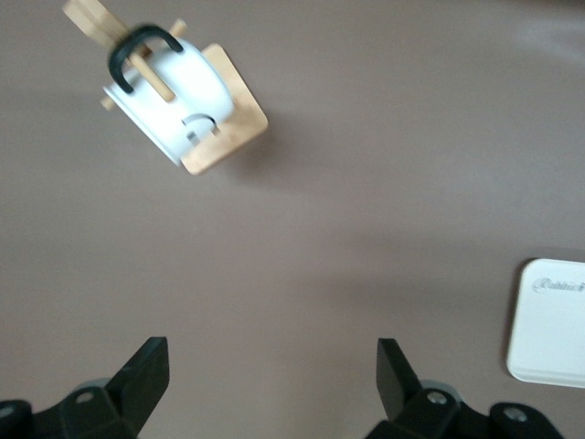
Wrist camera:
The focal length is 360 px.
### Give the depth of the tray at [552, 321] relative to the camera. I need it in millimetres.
Depth: 619 mm.

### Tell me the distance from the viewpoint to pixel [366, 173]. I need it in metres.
0.606 m or so.

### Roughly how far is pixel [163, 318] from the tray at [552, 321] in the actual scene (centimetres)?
Just about 69.2 cm.

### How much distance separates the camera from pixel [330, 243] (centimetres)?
Looks like 61.8 cm.

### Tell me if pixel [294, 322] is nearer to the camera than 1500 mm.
yep

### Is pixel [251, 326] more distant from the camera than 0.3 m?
yep

